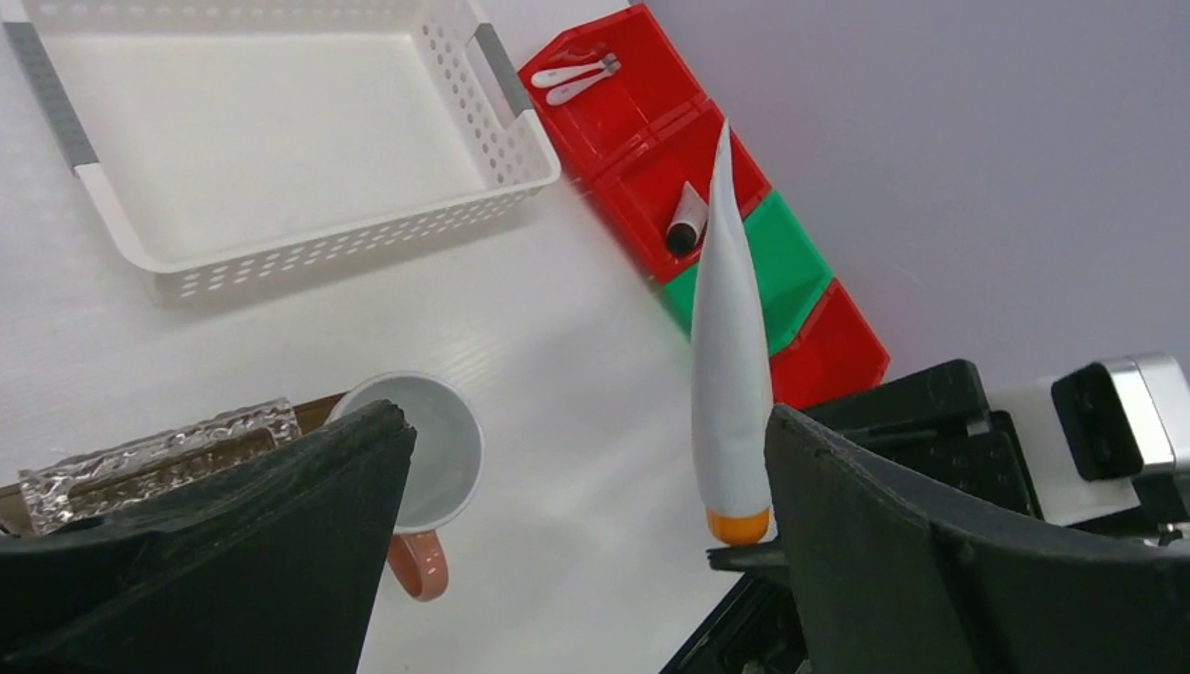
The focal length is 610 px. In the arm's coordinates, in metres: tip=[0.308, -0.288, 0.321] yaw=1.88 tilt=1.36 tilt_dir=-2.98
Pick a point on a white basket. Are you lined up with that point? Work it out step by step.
White basket: pixel (286, 134)
Spot straight below the gripper: (318, 531)
Gap right in the image ≈ -0.078 m
Gap up in the image ≈ 0.276 m
Image right, in the arm's axes = (cos(yaw), sin(yaw)) = (cos(1.88), sin(1.88)) = (-0.304, 0.953)
Image up, in the arm's axes = (-sin(yaw), cos(yaw)) = (-0.953, -0.304)
Move = gap right × image right + gap up × image up = -0.078 × (-0.304, 0.953) + 0.276 × (-0.953, -0.304) = (-0.239, -0.158) m
Target = tip + move = (0.308, -0.288) + (-0.239, -0.158) = (0.069, -0.446) m
Length of the move = √((-0.239)² + (-0.158)²) = 0.287 m
Lined up (within 0.02 m)? 0.287 ≥ 0.02, so no
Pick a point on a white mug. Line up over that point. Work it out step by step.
White mug: pixel (448, 448)
Spot straight below the gripper: (318, 531)
Gap right in the image ≈ 0.039 m
Gap up in the image ≈ 0.037 m
Image right, in the arm's axes = (cos(yaw), sin(yaw)) = (cos(1.88), sin(1.88)) = (-0.304, 0.953)
Image up, in the arm's axes = (-sin(yaw), cos(yaw)) = (-0.953, -0.304)
Move = gap right × image right + gap up × image up = 0.039 × (-0.304, 0.953) + 0.037 × (-0.953, -0.304) = (-0.047, 0.026) m
Target = tip + move = (0.308, -0.288) + (-0.047, 0.026) = (0.261, -0.262) m
Length of the move = √((-0.047)² + 0.026²) = 0.054 m
Lined up before moving (within 0.02 m)? 0.054 ≥ 0.02, so no
